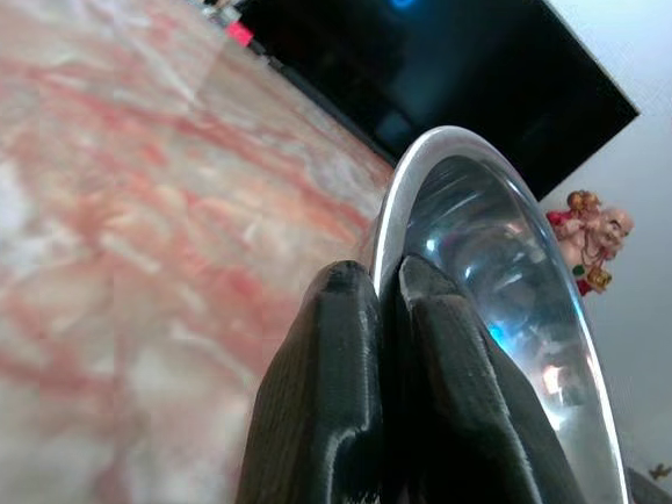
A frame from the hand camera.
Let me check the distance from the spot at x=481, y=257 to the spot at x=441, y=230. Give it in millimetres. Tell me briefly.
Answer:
Somewhere around 28 millimeters.
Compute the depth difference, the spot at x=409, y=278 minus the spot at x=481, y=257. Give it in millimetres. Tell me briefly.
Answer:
Something like -102 millimeters.
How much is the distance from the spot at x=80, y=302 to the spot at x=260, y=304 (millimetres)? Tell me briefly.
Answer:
Looks like 114 millimeters.
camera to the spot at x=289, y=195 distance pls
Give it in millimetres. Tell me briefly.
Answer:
I'd estimate 470 millimeters.
